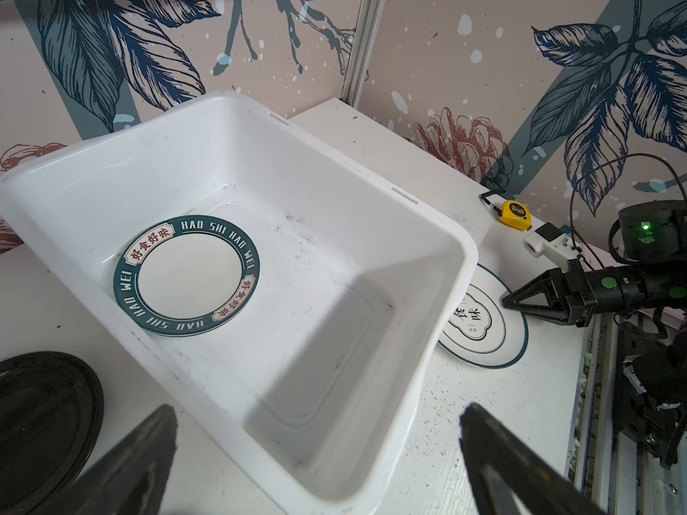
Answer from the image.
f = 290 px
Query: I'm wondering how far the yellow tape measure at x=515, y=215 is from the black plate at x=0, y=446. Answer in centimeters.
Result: ~80.7 cm
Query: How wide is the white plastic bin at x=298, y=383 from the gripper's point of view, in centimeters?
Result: ~41.7 cm
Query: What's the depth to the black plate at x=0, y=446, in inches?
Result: ~10.7 in
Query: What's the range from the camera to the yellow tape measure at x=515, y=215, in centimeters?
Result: ~59.0 cm
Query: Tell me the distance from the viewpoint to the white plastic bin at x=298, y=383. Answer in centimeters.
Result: ~35.2 cm
